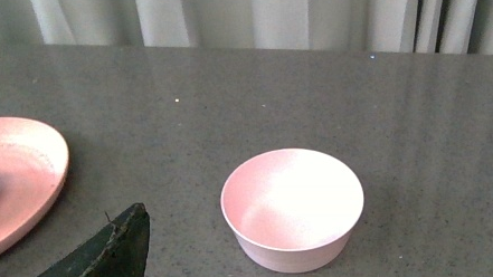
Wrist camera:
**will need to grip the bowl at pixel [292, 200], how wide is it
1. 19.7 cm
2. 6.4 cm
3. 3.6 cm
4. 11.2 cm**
4

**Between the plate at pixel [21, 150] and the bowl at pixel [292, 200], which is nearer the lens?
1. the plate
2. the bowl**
2

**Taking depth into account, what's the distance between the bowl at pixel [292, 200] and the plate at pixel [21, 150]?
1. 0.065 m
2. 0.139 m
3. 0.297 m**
3

